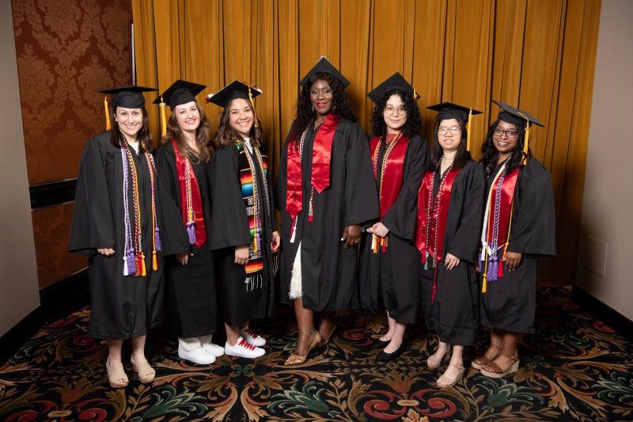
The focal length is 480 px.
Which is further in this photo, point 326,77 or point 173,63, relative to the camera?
point 173,63

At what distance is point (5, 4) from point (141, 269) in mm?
2029

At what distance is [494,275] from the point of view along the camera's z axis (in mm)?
2686

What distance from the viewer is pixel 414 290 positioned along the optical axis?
291 centimetres

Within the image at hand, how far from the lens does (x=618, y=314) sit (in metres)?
3.45

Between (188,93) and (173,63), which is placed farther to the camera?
(173,63)

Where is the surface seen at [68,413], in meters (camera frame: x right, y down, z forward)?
(-1.27, 1.04, 2.46)

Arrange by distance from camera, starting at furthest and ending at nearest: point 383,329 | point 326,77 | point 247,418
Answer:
point 383,329 → point 326,77 → point 247,418

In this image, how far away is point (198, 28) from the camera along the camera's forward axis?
3729mm

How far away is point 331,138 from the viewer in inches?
114

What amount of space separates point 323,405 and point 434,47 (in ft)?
8.96

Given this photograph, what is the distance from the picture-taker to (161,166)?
2.76 m

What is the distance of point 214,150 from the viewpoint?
117 inches

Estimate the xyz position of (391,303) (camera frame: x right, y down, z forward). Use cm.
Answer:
(47, 58, 298)

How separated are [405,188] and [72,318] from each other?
272cm

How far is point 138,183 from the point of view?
2.62m

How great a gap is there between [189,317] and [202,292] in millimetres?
176

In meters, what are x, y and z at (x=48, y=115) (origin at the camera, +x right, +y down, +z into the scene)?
(-1.98, -0.71, 3.53)

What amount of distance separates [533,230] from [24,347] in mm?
3289

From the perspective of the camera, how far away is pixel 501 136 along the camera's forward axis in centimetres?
267

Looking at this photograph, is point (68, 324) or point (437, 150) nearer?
point (437, 150)

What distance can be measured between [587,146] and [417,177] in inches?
80.1

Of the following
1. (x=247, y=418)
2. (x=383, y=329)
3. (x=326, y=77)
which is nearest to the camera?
(x=247, y=418)
